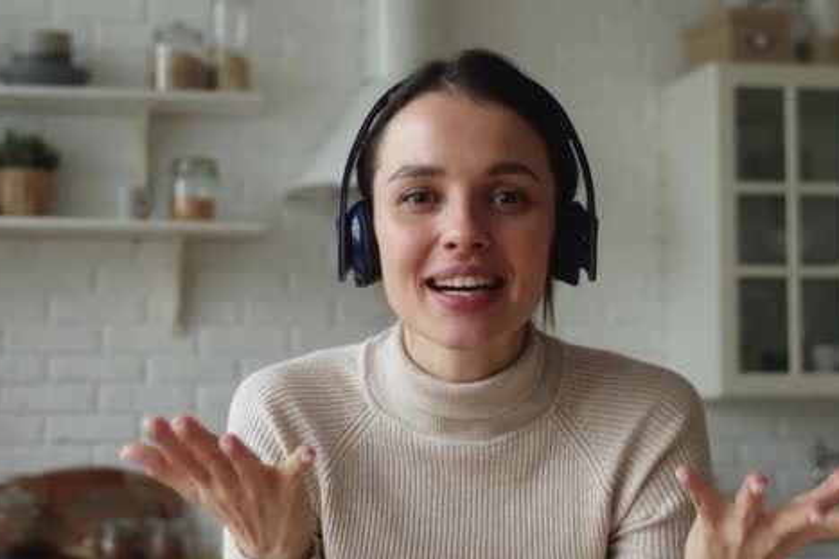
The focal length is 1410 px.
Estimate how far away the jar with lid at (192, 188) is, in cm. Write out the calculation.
Endpoints: (195, 155), (195, 220)
Real size ~ 17.4 cm
Size in pixels = 220 - 155 = 65 px
Depth = focal length * real size / size in pixels = 1410 * 17.4 / 65 = 377.4 cm
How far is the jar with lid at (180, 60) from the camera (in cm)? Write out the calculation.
Endpoints: (180, 21), (180, 90)
Real size ~ 18.5 cm
Size in pixels = 90 - 21 = 69 px
Depth = focal length * real size / size in pixels = 1410 * 18.5 / 69 = 378.0 cm
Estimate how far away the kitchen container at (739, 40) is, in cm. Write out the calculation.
Endpoints: (684, 37), (791, 33)
Real size ~ 29.9 cm
Size in pixels = sqrt((791 - 684)**2 + (37 - 33)**2) = 107 px
Depth = focal length * real size / size in pixels = 1410 * 29.9 / 107 = 394.0 cm
